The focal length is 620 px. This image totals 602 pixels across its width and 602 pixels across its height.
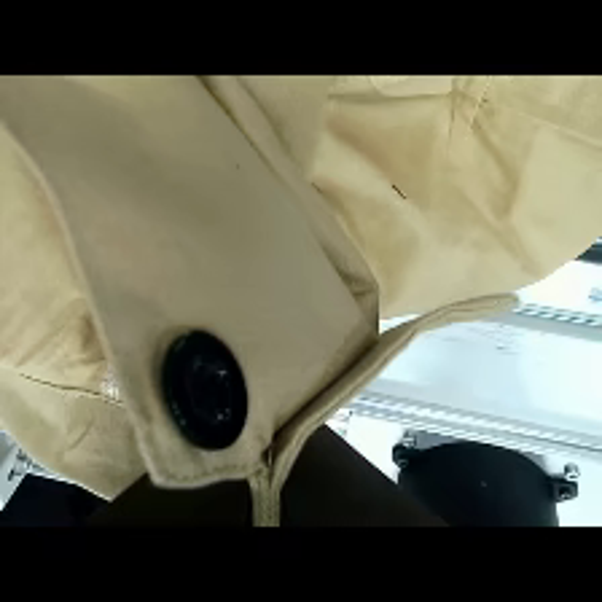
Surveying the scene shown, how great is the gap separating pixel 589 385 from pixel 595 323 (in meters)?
0.044

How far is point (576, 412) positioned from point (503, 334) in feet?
0.238

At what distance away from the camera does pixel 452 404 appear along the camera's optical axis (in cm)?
40.3

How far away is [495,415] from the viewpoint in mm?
398

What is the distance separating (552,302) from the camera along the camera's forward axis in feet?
1.132

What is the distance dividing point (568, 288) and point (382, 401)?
134mm

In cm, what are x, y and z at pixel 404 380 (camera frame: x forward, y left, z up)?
(40.2, -9.3, -3.0)

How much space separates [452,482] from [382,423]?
6.0 cm

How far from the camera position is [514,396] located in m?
0.387

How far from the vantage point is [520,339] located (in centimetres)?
36.4

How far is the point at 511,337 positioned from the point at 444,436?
83mm

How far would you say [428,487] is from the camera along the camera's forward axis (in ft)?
1.287

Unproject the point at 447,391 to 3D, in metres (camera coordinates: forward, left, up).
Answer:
(0.398, -0.120, -0.037)

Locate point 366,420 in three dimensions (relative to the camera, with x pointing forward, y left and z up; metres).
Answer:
(0.423, -0.072, -0.059)

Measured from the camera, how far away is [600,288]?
0.333m

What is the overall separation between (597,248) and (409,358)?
0.122m

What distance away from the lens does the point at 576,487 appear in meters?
0.392

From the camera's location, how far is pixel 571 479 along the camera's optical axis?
0.393 metres
